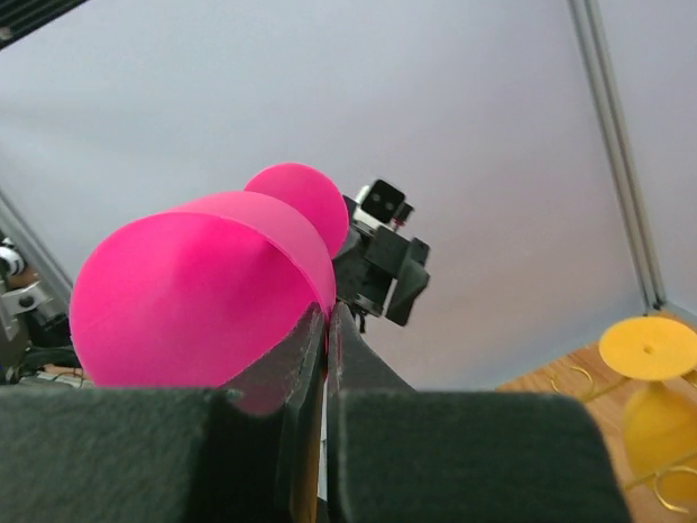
Which is the closer of the two, the spot at (548, 212) or the spot at (653, 475)? Answer in JSON. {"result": "spot at (653, 475)"}
Which is the closer of the two, the spot at (203, 340) or the spot at (446, 89)? Answer in JSON. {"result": "spot at (203, 340)"}
Which is the closer of the two, the spot at (42, 24) or the spot at (613, 132)? Answer in JSON. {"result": "spot at (42, 24)"}
How far is the spot at (431, 76) from where the picture was taken in inches? Answer in JSON. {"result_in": 29.0}
Not the pixel distance, the real one: how far is the spot at (42, 24) from the spot at (446, 89) in inches? Answer in JSON. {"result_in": 26.0}
